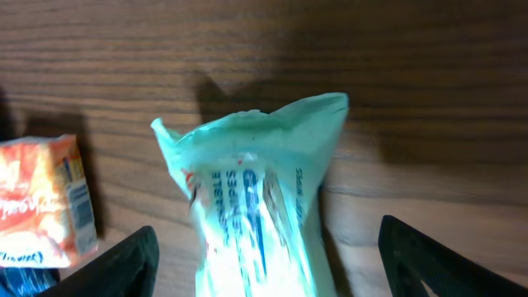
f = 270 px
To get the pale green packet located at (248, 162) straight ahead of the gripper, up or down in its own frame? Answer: Up
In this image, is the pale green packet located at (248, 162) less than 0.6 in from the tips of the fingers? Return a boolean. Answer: False
